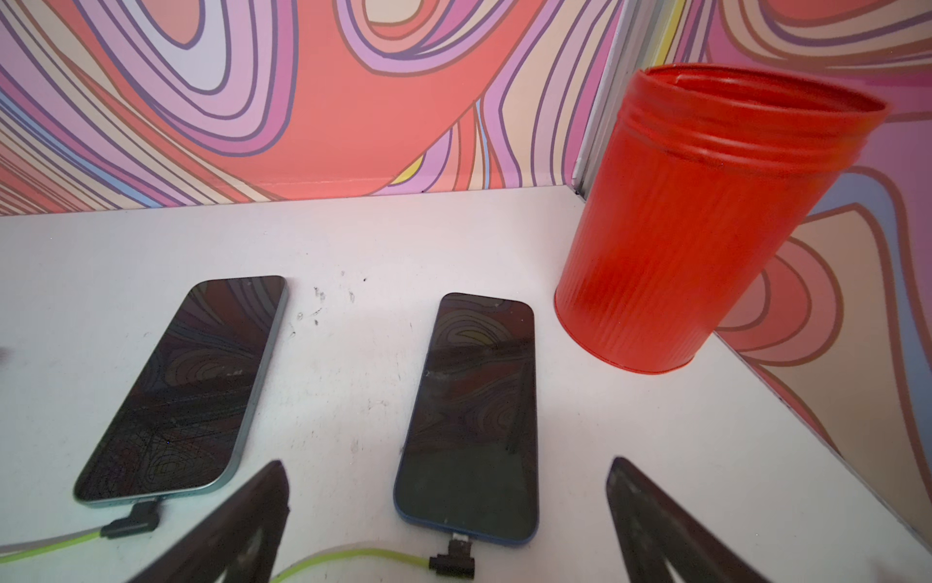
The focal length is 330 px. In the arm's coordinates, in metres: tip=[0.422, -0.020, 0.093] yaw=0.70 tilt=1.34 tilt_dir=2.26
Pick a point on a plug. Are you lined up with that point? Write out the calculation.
Plug: at (453, 557)
Where the gripper would land if lowered straight down: (441, 558)
Error right in the picture: about 0.005 m
Error up in the picture: about 0.000 m
Picture right, in the arm's axes = (cos(yaw), sin(yaw)) = (cos(0.70), sin(0.70)) = (0.765, 0.644)
Picture up, in the arm's axes = (-sin(yaw), cos(yaw)) = (-0.644, 0.765)
Move = error right * picture right + error up * picture up = 0.005 * (0.765, 0.644) + 0.000 * (-0.644, 0.765) = (0.004, 0.003) m
Target = tip + move = (0.422, -0.020) + (0.004, 0.003) = (0.426, -0.017) m
Length of the move = sqrt(0.004^2 + 0.003^2) = 0.005 m
Lined up (within 0.02 m)? 0.005 < 0.02, so yes
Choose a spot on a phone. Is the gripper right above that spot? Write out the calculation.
Phone: at (474, 404)
Where the gripper would land if lowered straight down: (441, 558)
Error right in the picture: about 0.017 m
Error up in the picture: about 0.068 m
Picture right, in the arm's axes = (cos(yaw), sin(yaw)) = (cos(0.70), sin(0.70)) = (0.765, 0.644)
Picture up, in the arm's axes = (-sin(yaw), cos(yaw)) = (-0.644, 0.765)
Move = error right * picture right + error up * picture up = 0.017 * (0.765, 0.644) + 0.068 * (-0.644, 0.765) = (-0.031, 0.063) m
Target = tip + move = (0.422, -0.020) + (-0.031, 0.063) = (0.391, 0.043) m
Length of the move = sqrt((-0.031)^2 + 0.063^2) = 0.070 m
Lined up (within 0.02 m)? 0.070 >= 0.02, so no
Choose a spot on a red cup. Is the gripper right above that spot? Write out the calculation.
Red cup: at (707, 227)
Where the gripper would land if lowered straight down: (441, 558)
Error right in the picture: about 0.124 m
Error up in the picture: about 0.102 m
Picture right, in the arm's axes = (cos(yaw), sin(yaw)) = (cos(0.70), sin(0.70)) = (0.765, 0.644)
Picture up, in the arm's axes = (-sin(yaw), cos(yaw)) = (-0.644, 0.765)
Move = error right * picture right + error up * picture up = 0.124 * (0.765, 0.644) + 0.102 * (-0.644, 0.765) = (0.029, 0.158) m
Target = tip + move = (0.422, -0.020) + (0.029, 0.158) = (0.451, 0.138) m
Length of the move = sqrt(0.029^2 + 0.158^2) = 0.161 m
Lined up (within 0.02 m)? 0.161 >= 0.02, so no
